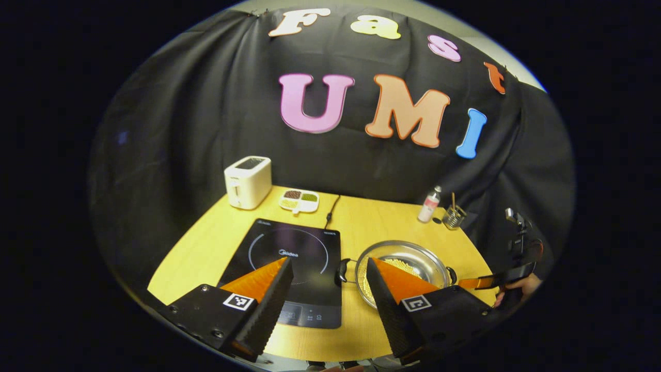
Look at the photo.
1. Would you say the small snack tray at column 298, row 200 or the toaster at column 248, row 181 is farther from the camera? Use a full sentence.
Measured from the camera, the farther of the small snack tray at column 298, row 200 and the toaster at column 248, row 181 is the small snack tray.
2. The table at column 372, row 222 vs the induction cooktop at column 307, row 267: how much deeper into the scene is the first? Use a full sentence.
Depth-wise, the table at column 372, row 222 exceeds the induction cooktop at column 307, row 267 by 0.269 meters.
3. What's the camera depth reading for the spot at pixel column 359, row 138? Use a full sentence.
The distance between the lens and the spot at pixel column 359, row 138 is 0.620 meters.
